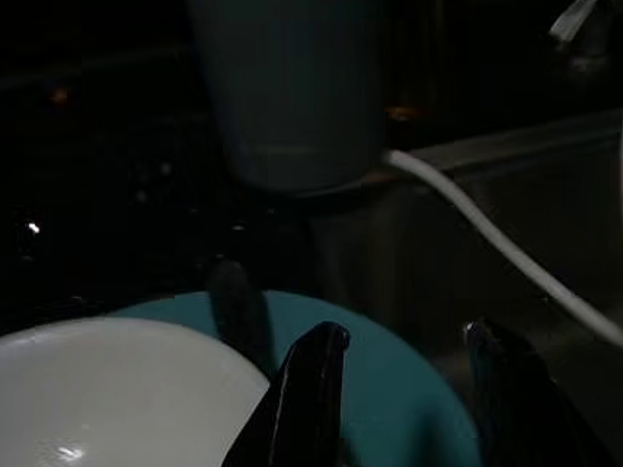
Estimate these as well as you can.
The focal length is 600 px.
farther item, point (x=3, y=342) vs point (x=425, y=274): Point (x=425, y=274)
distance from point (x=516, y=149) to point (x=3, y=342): 331 mm
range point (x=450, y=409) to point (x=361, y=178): 201 mm
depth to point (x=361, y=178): 374 mm
